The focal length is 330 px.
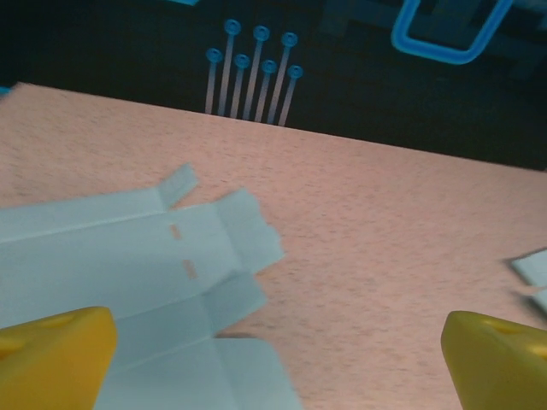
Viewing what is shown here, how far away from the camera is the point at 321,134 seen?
51.8 cm

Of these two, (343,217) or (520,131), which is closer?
(343,217)

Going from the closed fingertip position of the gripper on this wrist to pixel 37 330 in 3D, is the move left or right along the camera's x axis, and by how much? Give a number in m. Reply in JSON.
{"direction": "left", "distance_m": 0.055}

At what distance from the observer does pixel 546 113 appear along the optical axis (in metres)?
0.520

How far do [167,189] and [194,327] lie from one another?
0.512 ft

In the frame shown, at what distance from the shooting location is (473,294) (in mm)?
350

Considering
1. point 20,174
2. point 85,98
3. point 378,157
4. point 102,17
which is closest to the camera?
point 20,174

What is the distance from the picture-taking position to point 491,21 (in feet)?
1.393

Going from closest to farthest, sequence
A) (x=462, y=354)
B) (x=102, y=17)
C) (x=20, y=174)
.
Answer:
(x=462, y=354) < (x=20, y=174) < (x=102, y=17)

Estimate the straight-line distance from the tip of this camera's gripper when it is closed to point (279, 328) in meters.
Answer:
0.194

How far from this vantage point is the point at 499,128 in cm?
53.5

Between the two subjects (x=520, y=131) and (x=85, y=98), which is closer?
(x=85, y=98)

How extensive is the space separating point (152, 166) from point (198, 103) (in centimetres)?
14.3

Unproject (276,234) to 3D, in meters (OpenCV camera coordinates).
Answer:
(0.003, 0.028, 0.316)

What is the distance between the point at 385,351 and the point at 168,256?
20.4 centimetres

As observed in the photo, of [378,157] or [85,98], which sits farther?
[378,157]

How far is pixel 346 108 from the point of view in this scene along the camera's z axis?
0.496 m

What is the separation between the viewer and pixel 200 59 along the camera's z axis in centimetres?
43.7

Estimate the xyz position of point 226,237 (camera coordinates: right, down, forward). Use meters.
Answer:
(-0.045, 0.032, 0.324)

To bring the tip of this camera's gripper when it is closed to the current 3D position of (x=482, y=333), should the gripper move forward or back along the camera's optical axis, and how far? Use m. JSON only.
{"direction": "back", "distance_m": 0.017}

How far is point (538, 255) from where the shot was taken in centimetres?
41.8

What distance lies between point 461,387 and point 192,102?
18.37 inches

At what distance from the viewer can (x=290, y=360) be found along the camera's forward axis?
258 millimetres

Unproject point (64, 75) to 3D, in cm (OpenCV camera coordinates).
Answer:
(-28.0, -17.3, 44.2)

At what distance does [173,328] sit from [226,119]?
0.325 metres

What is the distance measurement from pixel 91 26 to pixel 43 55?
0.081 m

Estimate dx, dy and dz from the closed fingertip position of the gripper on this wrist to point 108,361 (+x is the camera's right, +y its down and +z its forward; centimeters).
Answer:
(-4.7, 1.0, -0.1)
